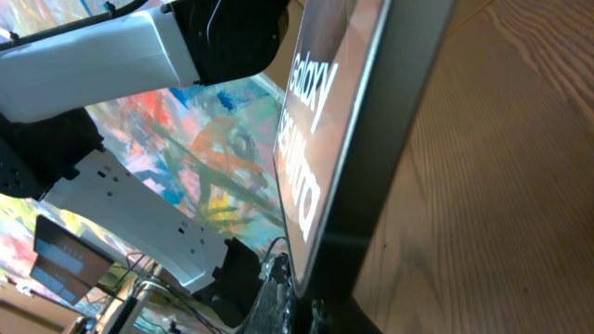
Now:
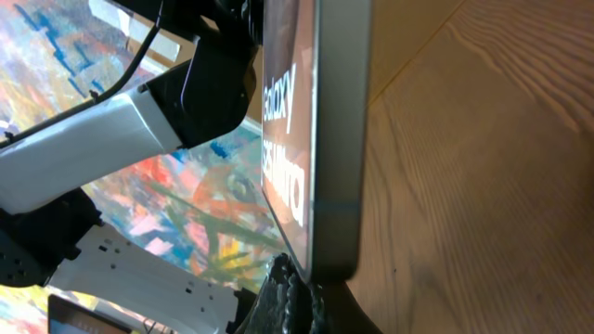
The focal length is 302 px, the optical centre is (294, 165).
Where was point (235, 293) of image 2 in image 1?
[225, 241]
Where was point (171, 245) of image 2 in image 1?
[162, 188]
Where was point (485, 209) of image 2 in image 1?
[489, 201]
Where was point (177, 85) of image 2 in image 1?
[205, 11]
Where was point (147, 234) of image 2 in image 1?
[140, 173]
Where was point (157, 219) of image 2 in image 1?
[152, 160]
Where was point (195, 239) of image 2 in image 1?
[187, 186]
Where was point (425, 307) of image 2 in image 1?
[409, 284]
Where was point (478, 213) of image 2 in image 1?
[481, 204]
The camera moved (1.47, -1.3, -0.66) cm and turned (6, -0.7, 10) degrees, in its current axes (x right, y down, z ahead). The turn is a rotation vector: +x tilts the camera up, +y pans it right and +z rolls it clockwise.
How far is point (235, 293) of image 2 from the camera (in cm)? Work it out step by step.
Match in image 1: (225, 241)
Lens distortion: small
With the camera's turn undone = (225, 241) rotated by (-6, 0.7, -10) degrees = (244, 286)
Parallax in x = 244 - 235 = 9 px, too small to triangulate
Depth: about 38.6 cm
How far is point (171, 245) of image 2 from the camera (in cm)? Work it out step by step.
Match in image 1: (162, 188)
Lens distortion: small
With the camera's turn undone = (162, 188) rotated by (-6, 0.7, -10) degrees = (173, 243)
Parallax in x = 173 - 171 = 2 px, too small to triangulate
Depth: about 125.6 cm
